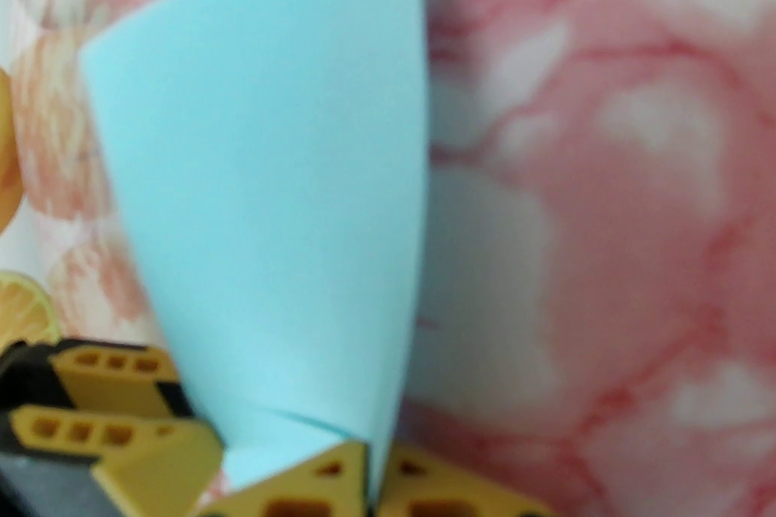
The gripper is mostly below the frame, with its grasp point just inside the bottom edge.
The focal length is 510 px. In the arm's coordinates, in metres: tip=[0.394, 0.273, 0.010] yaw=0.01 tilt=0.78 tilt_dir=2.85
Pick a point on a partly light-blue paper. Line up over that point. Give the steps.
Partly light-blue paper: pixel (261, 102)
Going straight down, the gripper lands at: (413, 455)
Offset right in the image ≈ -0.029 m
Offset up in the image ≈ 0.069 m
Image right, in the arm's axes = (cos(yaw), sin(yaw)) = (cos(0.01), sin(0.01)) = (1.000, 0.010)
Image up, in the arm's axes = (-sin(yaw), cos(yaw)) = (-0.010, 1.000)
Move = offset right × image right + offset up × image up = -0.029 × (1.000, 0.010) + 0.069 × (-0.010, 1.000) = (-0.030, 0.069) m
Target = tip + move = (0.394, 0.273) + (-0.030, 0.069) = (0.364, 0.342) m
Length of the move = √((-0.030)² + 0.069²) = 0.075 m
Lined up before the move (within 0.02 m)? 0.075 ≥ 0.02, so no
